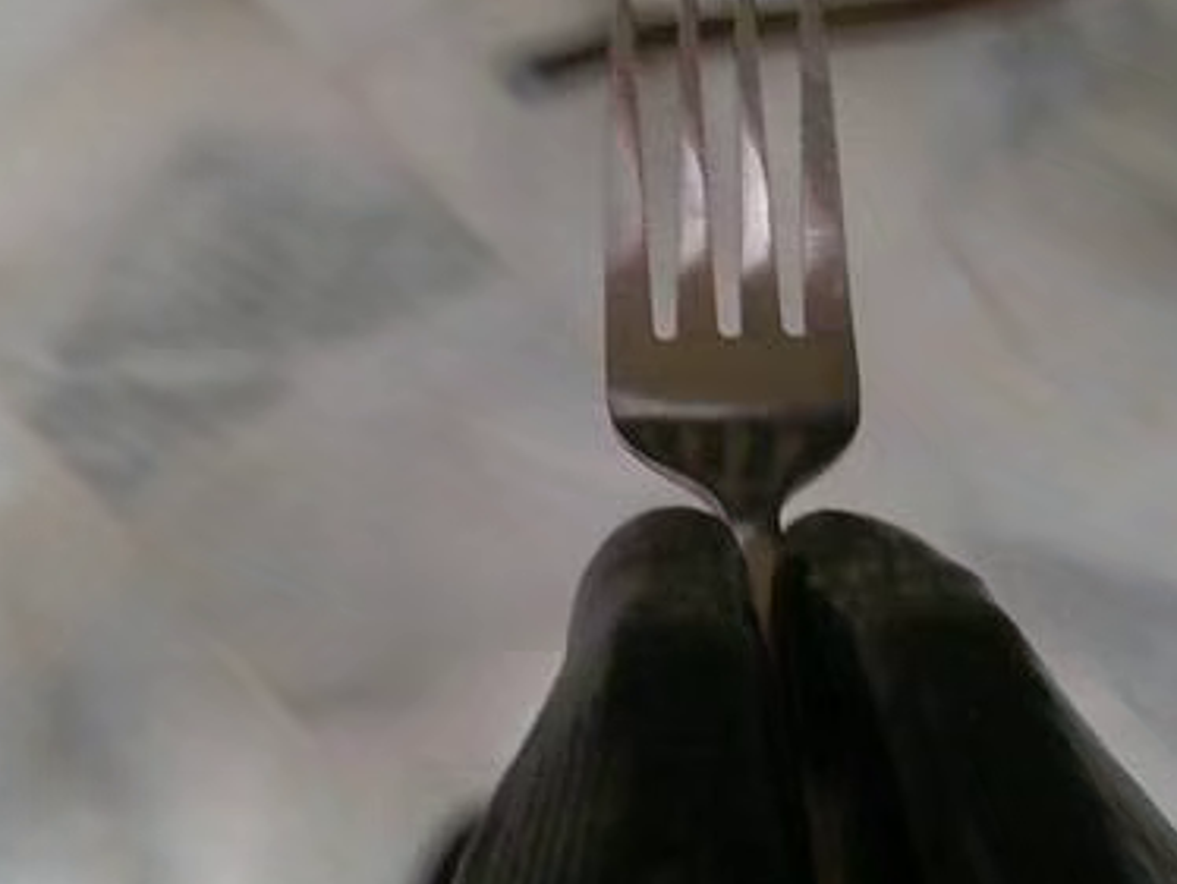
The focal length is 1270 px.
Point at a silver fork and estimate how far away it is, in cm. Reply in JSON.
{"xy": [737, 413], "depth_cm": 10.8}
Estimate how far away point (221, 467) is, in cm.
68.7
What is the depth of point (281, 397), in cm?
69.3
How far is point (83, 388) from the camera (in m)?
0.693
